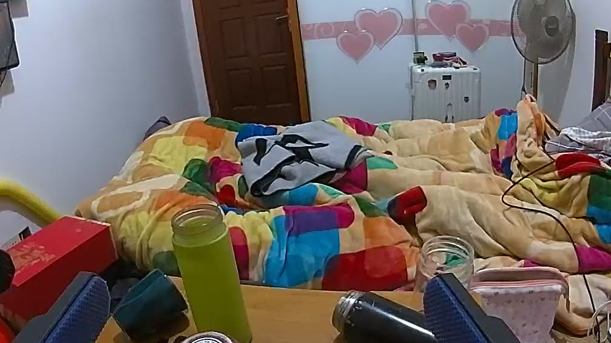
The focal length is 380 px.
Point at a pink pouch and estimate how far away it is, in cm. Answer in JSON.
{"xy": [522, 296], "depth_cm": 48.0}
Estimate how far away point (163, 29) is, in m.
2.572
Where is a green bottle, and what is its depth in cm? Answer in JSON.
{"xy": [202, 242], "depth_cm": 36.2}
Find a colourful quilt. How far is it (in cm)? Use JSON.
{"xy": [482, 182], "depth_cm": 81.5}
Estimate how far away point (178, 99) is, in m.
2.804
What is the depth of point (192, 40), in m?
2.951
